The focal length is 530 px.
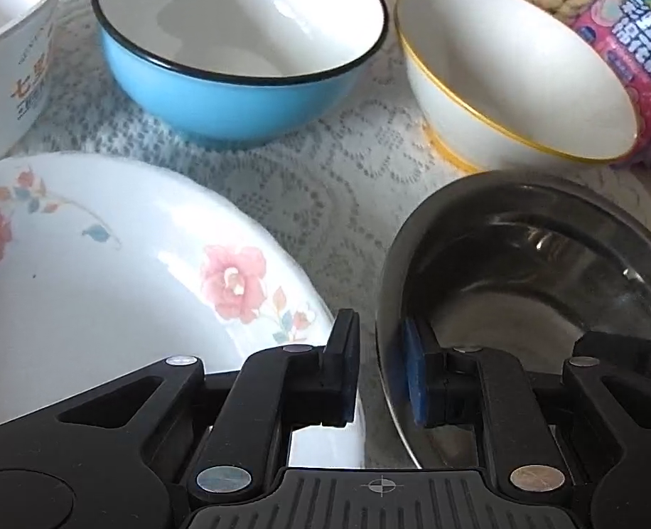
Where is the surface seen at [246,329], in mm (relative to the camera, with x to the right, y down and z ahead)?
(-29, 24, 194)

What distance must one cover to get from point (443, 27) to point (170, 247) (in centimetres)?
21.0

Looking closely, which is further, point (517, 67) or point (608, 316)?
point (517, 67)

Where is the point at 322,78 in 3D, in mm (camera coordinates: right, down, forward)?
(-2, -71, 196)

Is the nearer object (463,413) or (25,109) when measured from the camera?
(463,413)

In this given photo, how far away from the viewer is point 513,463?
6.5 cm

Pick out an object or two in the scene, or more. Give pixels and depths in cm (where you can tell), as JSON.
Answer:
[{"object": "floral plate", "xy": [23, 296], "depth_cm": 18.3}, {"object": "blue bowl", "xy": [237, 47], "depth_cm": 28.7}, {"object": "lace-covered tabletop", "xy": [308, 190]}, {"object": "steel bowl", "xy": [535, 268], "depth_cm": 23.0}, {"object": "gold-rimmed white bowl", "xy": [514, 69], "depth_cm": 31.7}]

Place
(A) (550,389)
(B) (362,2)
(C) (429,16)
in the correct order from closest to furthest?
1. (A) (550,389)
2. (B) (362,2)
3. (C) (429,16)

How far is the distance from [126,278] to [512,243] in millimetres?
162

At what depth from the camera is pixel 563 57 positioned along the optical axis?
0.979ft

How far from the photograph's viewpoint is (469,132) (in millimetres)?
232

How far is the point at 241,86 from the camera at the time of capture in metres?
0.18

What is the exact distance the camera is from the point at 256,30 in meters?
0.28

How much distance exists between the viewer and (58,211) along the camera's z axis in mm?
188

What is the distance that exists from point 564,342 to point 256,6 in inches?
9.51

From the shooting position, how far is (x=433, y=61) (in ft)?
0.98

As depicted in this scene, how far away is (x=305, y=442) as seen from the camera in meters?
0.17

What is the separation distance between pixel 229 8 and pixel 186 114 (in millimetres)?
105
